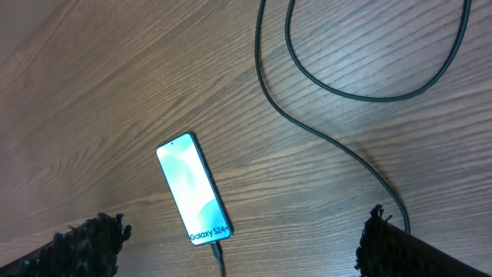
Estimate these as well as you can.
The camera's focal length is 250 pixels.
Estimate the physical length of the phone at (180, 156) from the picture.
About 0.158 metres.
Report the depth value at the phone at (180, 156).
About 0.364 metres.
